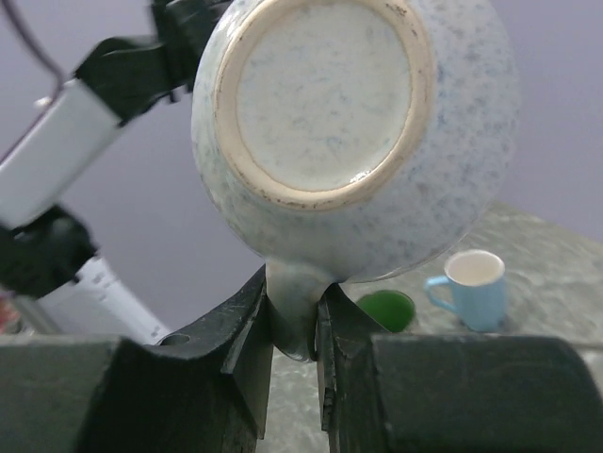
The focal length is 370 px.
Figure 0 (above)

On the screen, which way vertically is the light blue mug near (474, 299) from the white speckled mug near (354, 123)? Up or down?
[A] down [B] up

[A] down

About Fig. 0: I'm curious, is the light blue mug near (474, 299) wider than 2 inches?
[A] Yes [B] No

[A] Yes

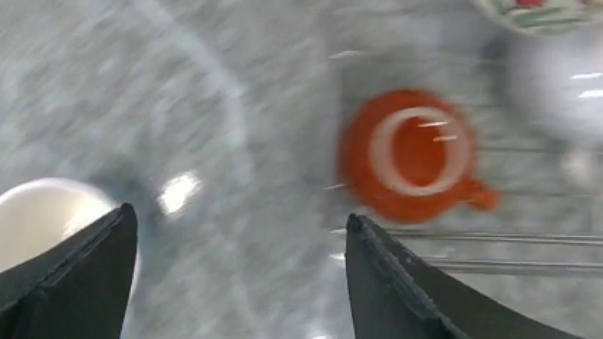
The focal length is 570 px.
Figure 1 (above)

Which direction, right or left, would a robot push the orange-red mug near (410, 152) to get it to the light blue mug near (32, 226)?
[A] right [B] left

[B] left

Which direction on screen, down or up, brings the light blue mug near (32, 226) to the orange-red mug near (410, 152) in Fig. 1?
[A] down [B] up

[B] up

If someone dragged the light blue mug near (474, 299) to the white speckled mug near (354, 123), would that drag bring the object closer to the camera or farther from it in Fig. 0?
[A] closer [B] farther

[A] closer

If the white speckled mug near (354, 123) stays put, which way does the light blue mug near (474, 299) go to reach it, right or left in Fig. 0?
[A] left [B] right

[A] left

